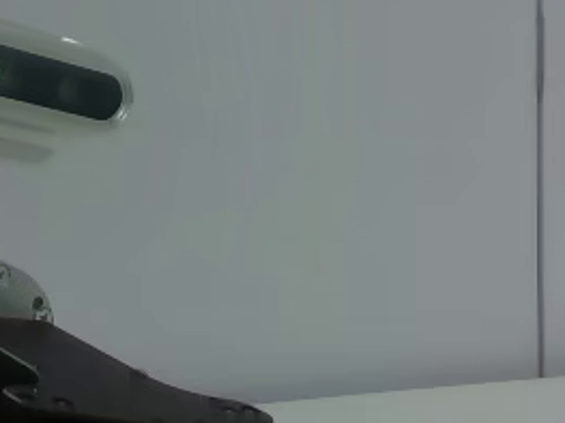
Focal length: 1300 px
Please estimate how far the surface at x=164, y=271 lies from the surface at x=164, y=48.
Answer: Around 0.138 meters, point to point.
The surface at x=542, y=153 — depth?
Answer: It's roughly 0.852 meters from the lens.
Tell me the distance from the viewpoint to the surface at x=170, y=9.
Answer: That's 0.786 meters.
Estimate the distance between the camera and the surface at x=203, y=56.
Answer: Around 0.795 meters.
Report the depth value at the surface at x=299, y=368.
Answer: Close to 0.834 meters.
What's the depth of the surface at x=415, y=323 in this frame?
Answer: Approximately 0.848 meters.
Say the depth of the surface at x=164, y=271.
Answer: The camera is 0.807 meters from the surface at x=164, y=271.
